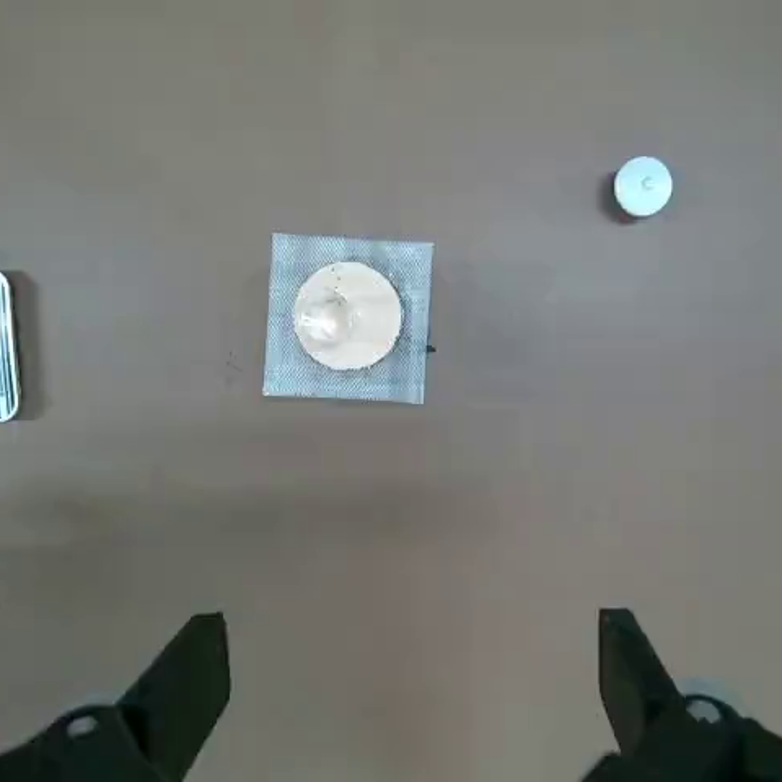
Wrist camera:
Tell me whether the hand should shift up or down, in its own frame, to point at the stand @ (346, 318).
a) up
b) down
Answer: a
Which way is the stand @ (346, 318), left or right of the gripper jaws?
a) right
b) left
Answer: b
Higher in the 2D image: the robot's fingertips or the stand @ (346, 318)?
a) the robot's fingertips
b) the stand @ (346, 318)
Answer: b
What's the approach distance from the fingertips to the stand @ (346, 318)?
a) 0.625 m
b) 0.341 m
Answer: b
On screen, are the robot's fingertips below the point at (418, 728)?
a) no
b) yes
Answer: a
